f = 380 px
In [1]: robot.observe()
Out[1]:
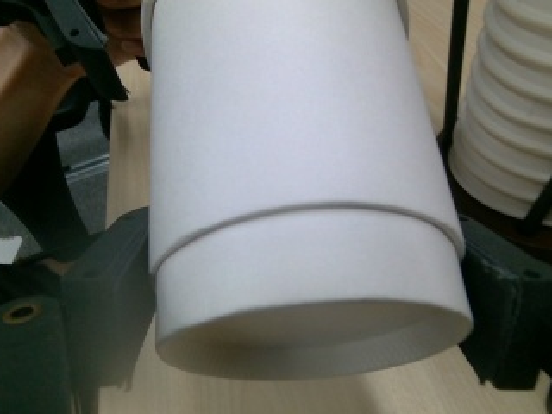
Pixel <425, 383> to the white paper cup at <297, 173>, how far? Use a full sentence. distance from pixel <425, 383> to the white paper cup at <297, 173> is roughly 13.9 centimeters
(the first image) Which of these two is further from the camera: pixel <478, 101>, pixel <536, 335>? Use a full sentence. Between pixel <478, 101> and pixel <536, 335>, the object deeper in the scene is pixel <478, 101>.
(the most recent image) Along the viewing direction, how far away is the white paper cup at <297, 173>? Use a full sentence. Relative to the camera, the white paper cup at <297, 173> sits at a depth of 5.6 centimeters.
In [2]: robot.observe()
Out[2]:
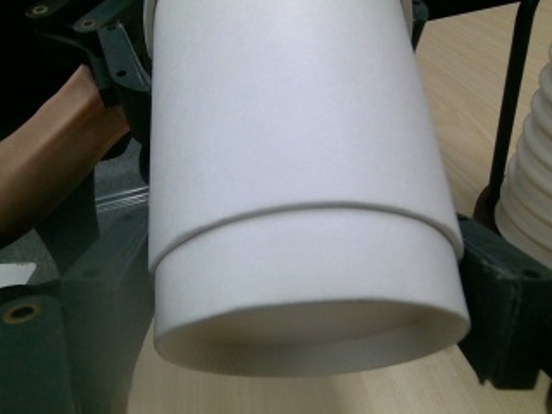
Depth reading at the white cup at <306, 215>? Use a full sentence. The distance between the lens and the white cup at <306, 215> is 5.4 centimeters.
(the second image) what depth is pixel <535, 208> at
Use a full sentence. Measured from the camera, pixel <535, 208> is 17.6 centimeters away.
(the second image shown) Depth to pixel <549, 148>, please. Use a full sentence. The camera sees pixel <549, 148> at a depth of 16.2 centimeters.
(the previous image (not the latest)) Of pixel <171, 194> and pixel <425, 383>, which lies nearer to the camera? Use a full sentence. Between pixel <171, 194> and pixel <425, 383>, the one more in the foreground is pixel <171, 194>.
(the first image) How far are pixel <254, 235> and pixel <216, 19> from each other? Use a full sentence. A straight line from pixel <254, 235> to pixel <216, 19> would be 4.4 centimeters long.
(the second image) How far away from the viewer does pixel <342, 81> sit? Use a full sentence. The camera is separated from pixel <342, 81> by 6.3 centimeters.
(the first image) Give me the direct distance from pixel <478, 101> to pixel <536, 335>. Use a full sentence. The segment joining pixel <478, 101> and pixel <536, 335> has a length of 13.3 centimeters.
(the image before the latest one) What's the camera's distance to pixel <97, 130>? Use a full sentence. Seen from the camera, pixel <97, 130> lies at a depth of 149.6 centimeters.
